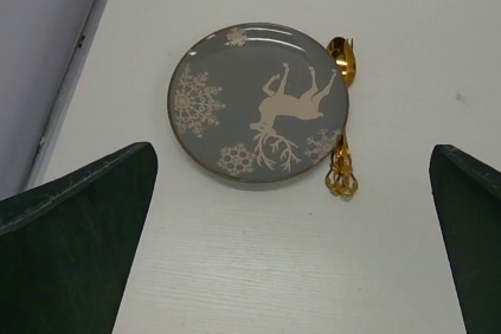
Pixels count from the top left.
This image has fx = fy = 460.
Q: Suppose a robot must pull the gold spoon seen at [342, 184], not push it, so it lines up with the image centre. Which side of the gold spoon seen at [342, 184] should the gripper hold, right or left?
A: Left
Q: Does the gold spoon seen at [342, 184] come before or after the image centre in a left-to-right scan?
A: After
